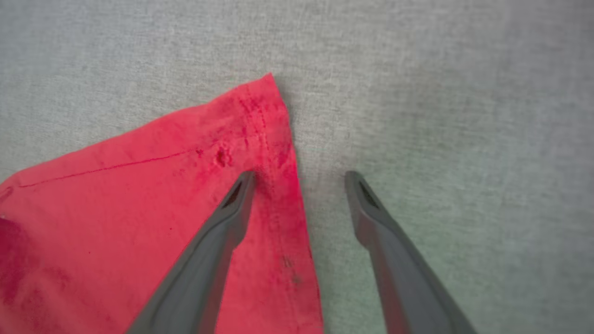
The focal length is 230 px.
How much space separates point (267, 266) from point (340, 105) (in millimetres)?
83

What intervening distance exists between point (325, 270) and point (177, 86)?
0.12m

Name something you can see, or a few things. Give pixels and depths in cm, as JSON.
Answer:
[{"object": "red fabric", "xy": [139, 209], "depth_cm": 12.4}]

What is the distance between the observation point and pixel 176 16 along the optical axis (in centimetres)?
12.0

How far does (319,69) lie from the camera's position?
103 millimetres

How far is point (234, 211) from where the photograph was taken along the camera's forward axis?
0.08 meters

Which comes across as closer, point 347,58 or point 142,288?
point 347,58

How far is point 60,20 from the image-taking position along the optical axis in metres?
0.14

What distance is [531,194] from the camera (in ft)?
0.28

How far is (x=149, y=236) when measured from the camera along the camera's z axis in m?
0.12

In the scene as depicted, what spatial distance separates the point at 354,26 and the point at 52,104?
0.625ft

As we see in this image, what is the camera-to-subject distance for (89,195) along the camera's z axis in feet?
0.43

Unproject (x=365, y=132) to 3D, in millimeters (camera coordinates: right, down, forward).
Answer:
(30, -14, 98)

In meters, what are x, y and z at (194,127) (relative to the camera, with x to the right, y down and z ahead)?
(-0.050, -0.018, 0.112)

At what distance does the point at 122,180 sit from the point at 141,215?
0.02m

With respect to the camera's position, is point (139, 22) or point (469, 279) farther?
point (139, 22)

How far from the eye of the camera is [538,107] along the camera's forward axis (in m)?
0.09
